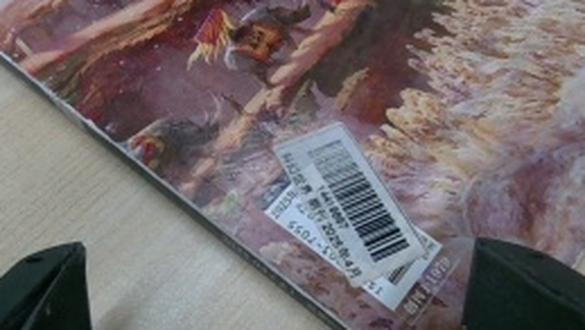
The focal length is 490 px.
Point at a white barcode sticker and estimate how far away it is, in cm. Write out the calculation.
Location: (369, 233)
Endpoints: (307, 136), (390, 271)
Size in the image = √((390 - 307)² + (271 - 136)²) = 158 px
Physical size ≈ 3.9 cm
Distance from the camera = focal length × physical size / size in the image = 490 × 3.9 / 158 = 12.1 cm
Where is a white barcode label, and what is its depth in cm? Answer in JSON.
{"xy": [387, 288], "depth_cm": 10.8}
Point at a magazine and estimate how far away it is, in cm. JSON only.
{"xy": [378, 111], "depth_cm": 12.6}
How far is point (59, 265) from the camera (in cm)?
8.4
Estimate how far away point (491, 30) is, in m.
0.140
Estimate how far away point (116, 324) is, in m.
0.112
